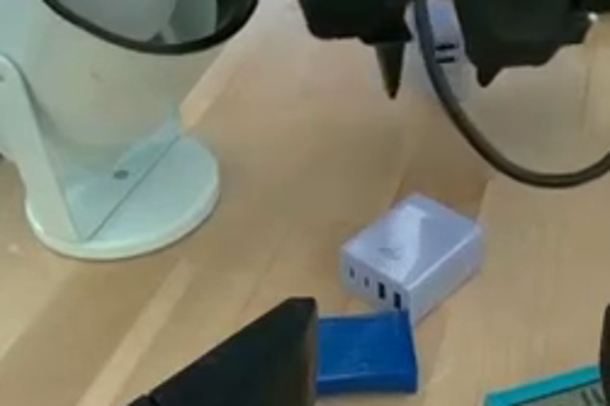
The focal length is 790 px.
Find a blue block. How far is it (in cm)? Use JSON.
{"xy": [368, 363], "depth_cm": 32.9}
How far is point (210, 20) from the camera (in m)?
0.358
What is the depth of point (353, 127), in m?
0.494
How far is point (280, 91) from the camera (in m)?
0.529
